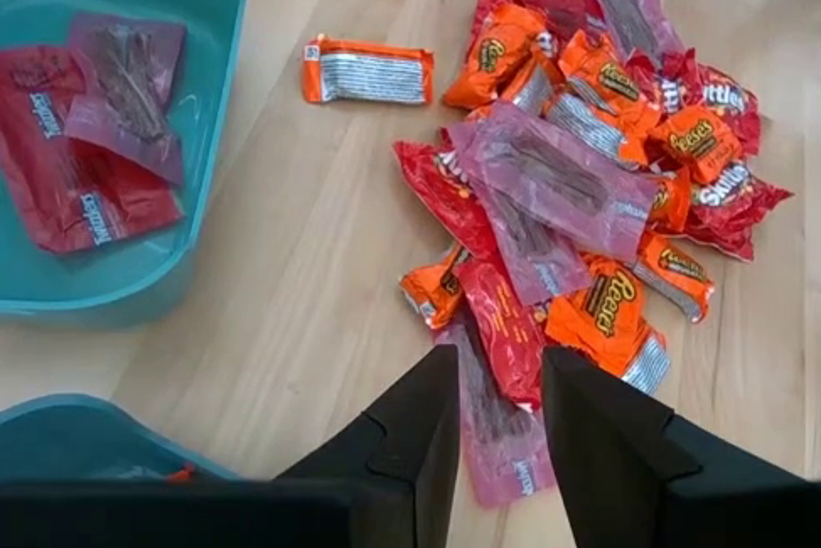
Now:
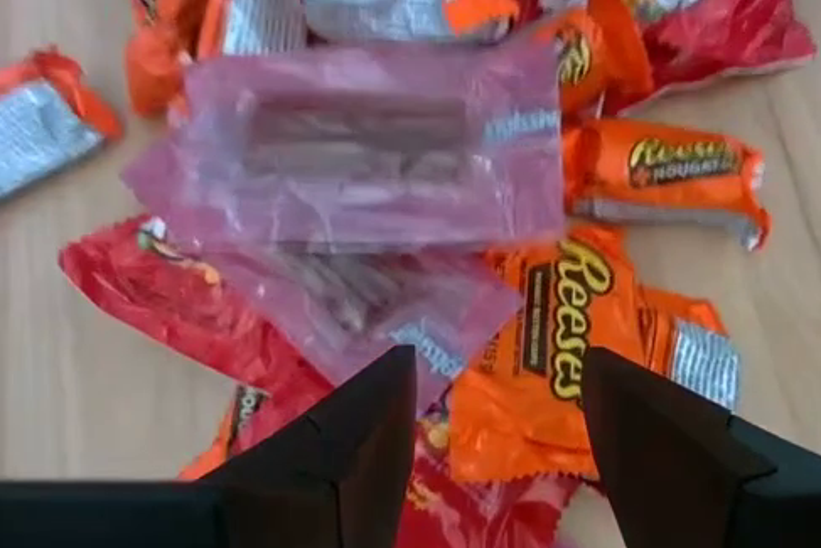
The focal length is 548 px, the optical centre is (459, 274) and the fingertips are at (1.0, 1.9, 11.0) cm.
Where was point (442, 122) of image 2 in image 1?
[596, 188]
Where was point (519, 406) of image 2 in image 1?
[579, 322]
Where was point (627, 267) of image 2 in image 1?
[641, 297]
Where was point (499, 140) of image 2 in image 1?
[617, 211]
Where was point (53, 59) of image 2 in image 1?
[427, 57]
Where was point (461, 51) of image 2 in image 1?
[614, 166]
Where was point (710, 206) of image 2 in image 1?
[685, 292]
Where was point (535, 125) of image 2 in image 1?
[635, 214]
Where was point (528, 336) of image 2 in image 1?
[590, 299]
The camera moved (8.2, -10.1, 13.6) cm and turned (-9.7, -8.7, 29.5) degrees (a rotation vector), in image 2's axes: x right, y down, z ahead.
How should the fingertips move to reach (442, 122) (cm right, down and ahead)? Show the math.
Match in image 1: (596, 188)
Lens distortion: small
Corrected for the turn = (596, 188) rotated by (9.7, 8.7, -29.5) degrees = (602, 2)
Parallax in x = 602 − 442 = 160 px
Pixels from centre = 602 − 459 = 143 px
Depth = (focal length × move right − pixels from centre × move ahead) ÷ parallax = (548 × 8.2 − 143 × 13.6) ÷ 160 = (4493.6 − 1944.8) ÷ 160 = 2548.8 ÷ 160 = 15.9 cm
Right of the camera = (x − centre x) × depth ÷ focal length = (442 − 459) × 15.9 ÷ 548 = -0.5 cm
Down from the camera = (y − centre y) × depth ÷ focal length = (122 − 274) × 15.9 ÷ 548 = -4.4 cm
Offset = (right, down, depth) − fingertips = (-0.5, -4.4, 15.9) − (1.0, 1.9, 11.0) = (-1.5, -6.3, 4.9) cm
Between the fingers? no
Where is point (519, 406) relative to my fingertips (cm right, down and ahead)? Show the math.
Match in image 1: (579, 322)
Lens distortion: small
Corrected for the turn = (579, 322) rotated by (9.7, 8.7, -29.5) degrees = (653, 142)
Parallax in y = 142 − 406 = -264 px
Pixels from centre = 142 − 274 = -132 px
Depth = (focal length × move down − pixels from centre × move ahead) ÷ parallax = (548 × (-10.1) − (-132) × 13.6) ÷ (-264) = (-5534.8 − (-1795.2)) ÷ (-264) = -3739.6 ÷ (-264) = 14.2 cm
Right of the camera = (x − centre x) × depth ÷ focal length = (519 − 459) × 14.2 ÷ 548 = 1.6 cm
Down from the camera = (y − centre y) × depth ÷ focal length = (406 − 274) × 14.2 ÷ 548 = 3.4 cm
Offset = (right, down, depth) − fingertips = (1.6, 3.4, 14.2) − (1.0, 1.9, 11.0) = (0.6, 1.5, 3.2) cm
Between the fingers? no
